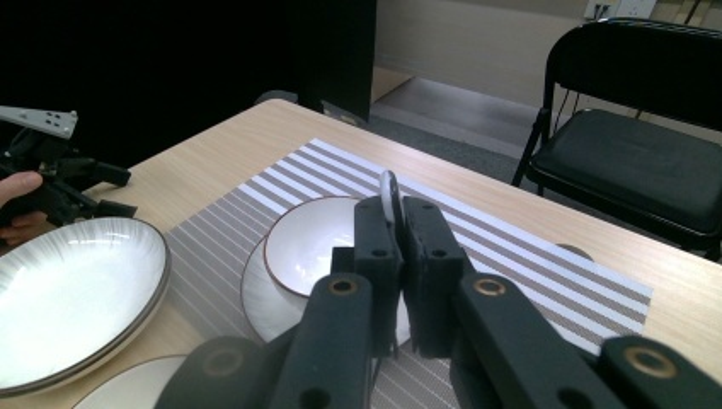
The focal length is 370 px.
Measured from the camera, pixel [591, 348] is 31 centimeters away.
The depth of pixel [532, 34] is 133 centimeters.
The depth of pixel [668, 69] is 63 centimeters.
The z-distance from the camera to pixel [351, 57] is 148 centimeters.
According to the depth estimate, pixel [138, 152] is 143 centimeters from the camera.
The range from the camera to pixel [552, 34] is 129 centimeters.
